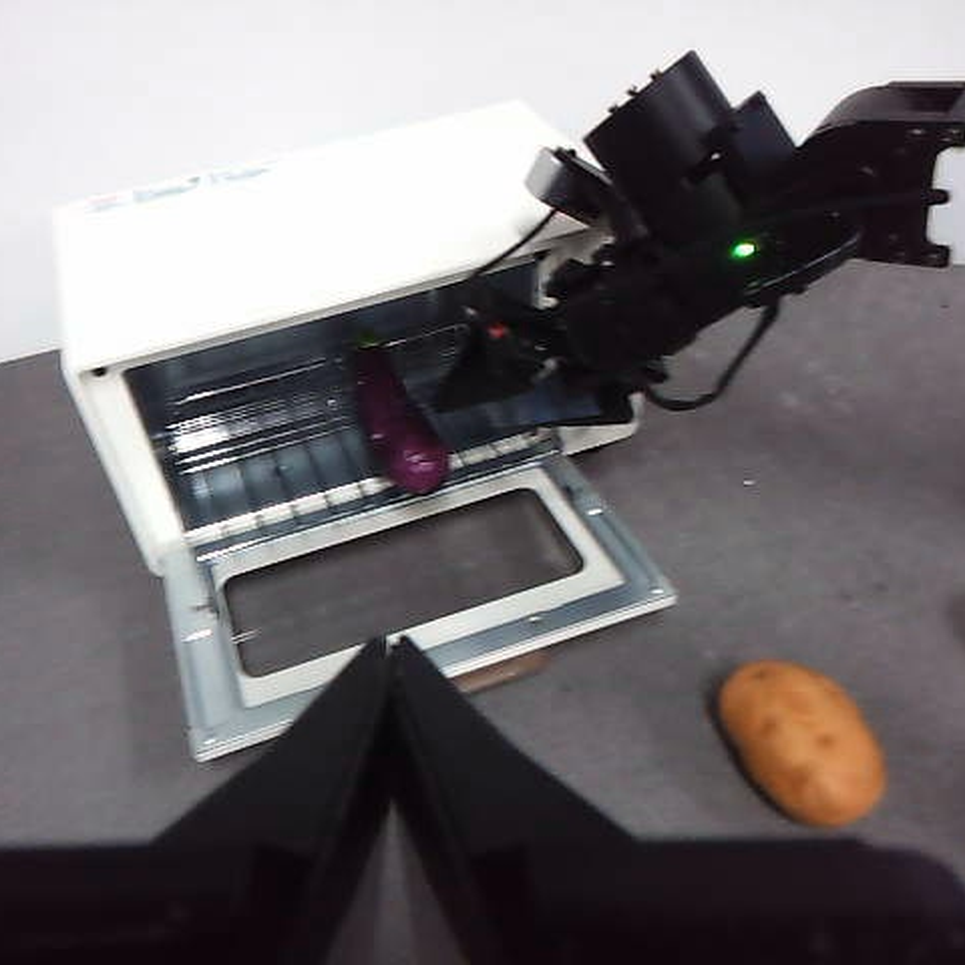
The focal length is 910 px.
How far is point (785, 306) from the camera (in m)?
0.814
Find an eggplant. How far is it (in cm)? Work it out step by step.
Position in the image: (399, 423)
Edge pixels: (367, 438), (418, 407)
Size in the image = √((418 - 367)² + (438 - 407)²) = 60 px
Actual size ≈ 3.9 cm
Distance = focal length × actual size / size in the image = 910 × 3.9 / 60 = 59.1 cm
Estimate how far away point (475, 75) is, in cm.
84.1
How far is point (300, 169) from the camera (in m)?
0.641
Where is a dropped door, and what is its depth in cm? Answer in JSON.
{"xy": [395, 602], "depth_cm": 61.9}
